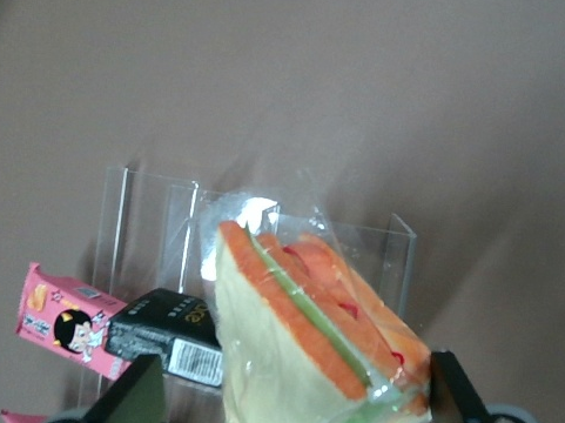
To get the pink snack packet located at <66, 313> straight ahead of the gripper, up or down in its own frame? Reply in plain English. It's down in the gripper's frame.
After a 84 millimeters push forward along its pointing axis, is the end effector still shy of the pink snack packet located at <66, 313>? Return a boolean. True
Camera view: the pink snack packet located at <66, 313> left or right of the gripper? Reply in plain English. Left for the pink snack packet located at <66, 313>.
